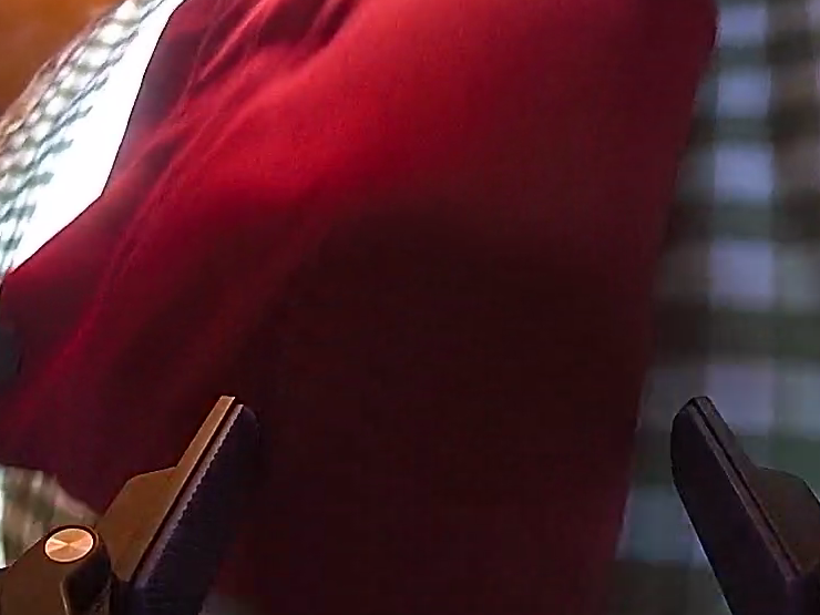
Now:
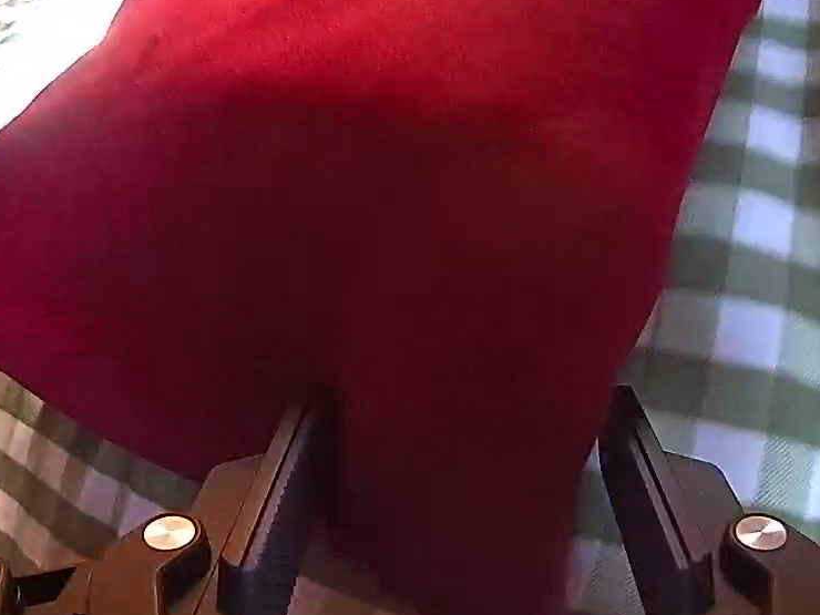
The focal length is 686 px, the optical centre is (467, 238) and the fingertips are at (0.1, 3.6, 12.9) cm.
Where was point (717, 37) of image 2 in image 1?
[675, 88]
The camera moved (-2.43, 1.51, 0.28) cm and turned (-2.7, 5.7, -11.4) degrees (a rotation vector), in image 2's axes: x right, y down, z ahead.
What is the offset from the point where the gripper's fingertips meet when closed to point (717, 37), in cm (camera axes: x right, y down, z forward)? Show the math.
In image 1: (675, 88)
Lens distortion: too large to triangulate
Estimated depth: about 14.4 cm
Right of the camera: about 5.7 cm
Down from the camera: about -4.6 cm
Offset = (right, down, depth) - fingertips = (5.7, -4.6, 14.4) - (0.1, 3.6, 12.9) = (5.6, -8.2, 1.5) cm
Is that point where the fingertips would close? no
